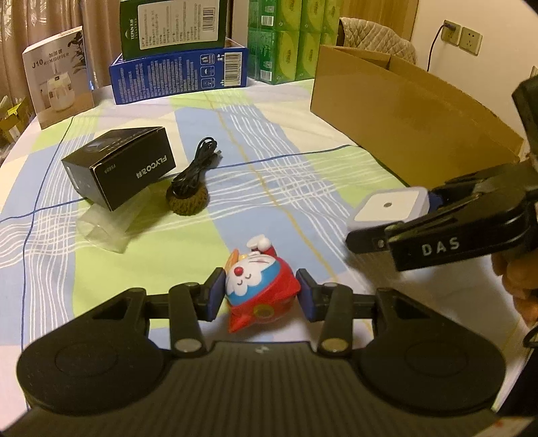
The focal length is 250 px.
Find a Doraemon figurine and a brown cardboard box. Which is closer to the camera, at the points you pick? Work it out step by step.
Doraemon figurine: at (262, 285), depth ≈ 13.0 cm
Brown cardboard box: at (421, 126), depth ≈ 24.8 cm
Comparison: 13.0 < 24.8
Closer: Doraemon figurine
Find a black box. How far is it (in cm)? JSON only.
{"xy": [122, 161], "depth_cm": 17.9}
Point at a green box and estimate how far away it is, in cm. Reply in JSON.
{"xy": [154, 26], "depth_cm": 33.0}
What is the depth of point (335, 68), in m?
0.329
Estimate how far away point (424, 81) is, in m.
0.371
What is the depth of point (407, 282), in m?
0.200
